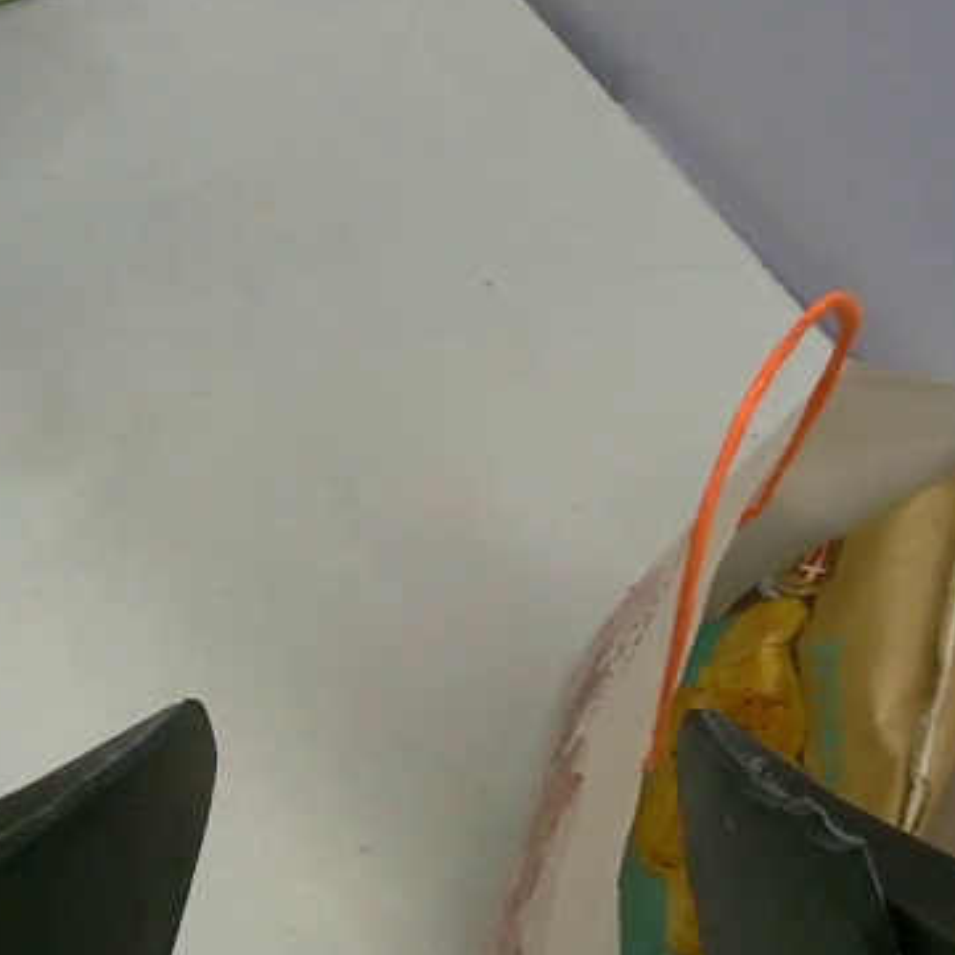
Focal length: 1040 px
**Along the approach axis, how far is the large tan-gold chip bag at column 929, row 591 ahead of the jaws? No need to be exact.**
12 centimetres

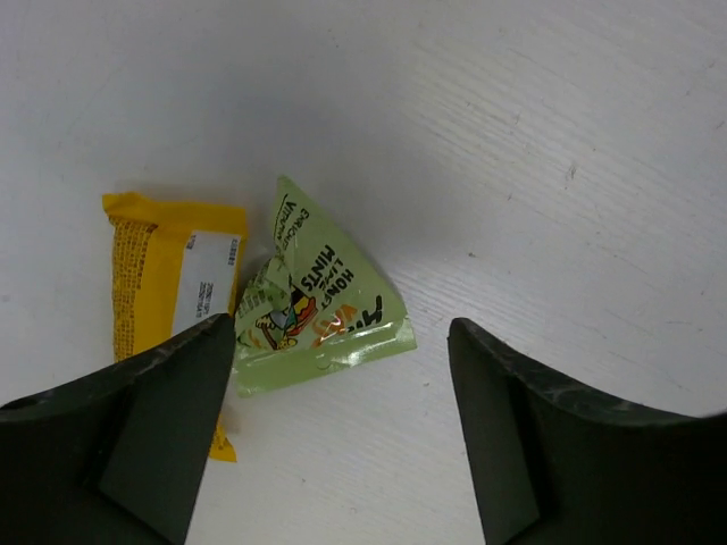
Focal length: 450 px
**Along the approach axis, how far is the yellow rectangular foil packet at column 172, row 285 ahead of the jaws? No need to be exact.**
3 centimetres

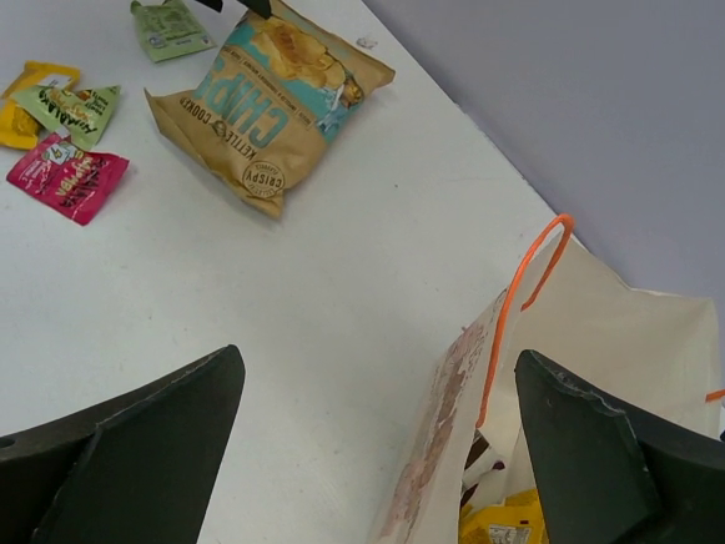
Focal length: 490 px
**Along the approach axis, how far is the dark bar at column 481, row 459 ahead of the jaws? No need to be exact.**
10 centimetres

